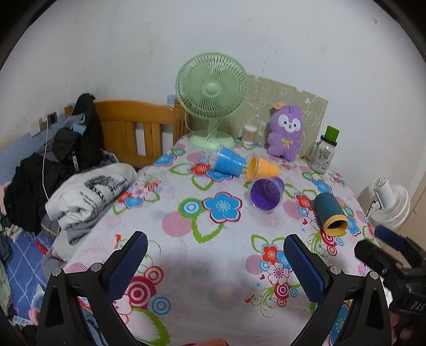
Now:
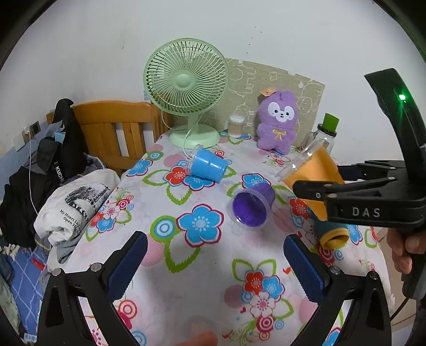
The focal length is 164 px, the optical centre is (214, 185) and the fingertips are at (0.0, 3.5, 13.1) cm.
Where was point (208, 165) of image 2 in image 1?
[231, 161]
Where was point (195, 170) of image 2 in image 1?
[218, 164]
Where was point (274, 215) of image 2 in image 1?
[283, 204]
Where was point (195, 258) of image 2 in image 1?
[219, 231]
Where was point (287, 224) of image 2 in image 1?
[294, 212]
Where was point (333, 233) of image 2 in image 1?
[335, 219]
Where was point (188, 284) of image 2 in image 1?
[214, 252]
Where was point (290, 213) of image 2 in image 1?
[296, 205]
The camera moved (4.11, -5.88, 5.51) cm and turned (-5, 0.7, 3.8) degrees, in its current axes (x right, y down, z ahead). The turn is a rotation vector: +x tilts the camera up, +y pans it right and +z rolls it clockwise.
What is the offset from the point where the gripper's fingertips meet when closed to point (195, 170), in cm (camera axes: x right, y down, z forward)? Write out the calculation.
In image 1: (218, 164)
Lens distortion: small
With the camera's turn undone = (218, 164) rotated by (5, -0.7, -3.8) degrees = (214, 149)
Disparity in y = 149 - 170 = -21 px
Pixels from centre = 149 - 185 = -36 px
Depth = (focal length * move down - pixels from centre * move ahead) / disparity = (164 * (-5.88) - (-36) * 5.51) / (-21) = (-964.32 - (-198.36)) / (-21) = -765.96 / (-21) = 36.5 cm
Right of the camera ~ -4.3 cm
Down from the camera ~ -3.5 cm
From the fingertips = (right, down, depth) - fingertips = (-4.3, -3.5, 36.5) - (0.0, 3.5, 13.1) = (-4.3, -7.0, 23.4) cm
Between the fingers? no
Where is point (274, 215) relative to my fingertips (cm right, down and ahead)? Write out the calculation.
In image 1: (283, 204)
Lens distortion: small
With the camera's turn undone = (283, 204) rotated by (5, -0.7, -3.8) degrees = (281, 185)
Disparity in y = 185 - 215 = -30 px
Pixels from centre = 185 - 185 = 0 px
Depth = (focal length * move down - pixels from centre * move ahead) / disparity = (164 * (-5.88) - 0 * 5.51) / (-30) = (-964.32 - 0) / (-30) = -964.32 / (-30) = 32.1 cm
Right of the camera ~ 12.3 cm
Down from the camera ~ 6.1 cm
From the fingertips = (right, down, depth) - fingertips = (12.3, 6.1, 32.1) - (0.0, 3.5, 13.1) = (12.3, 2.6, 19.0) cm
Between the fingers? no
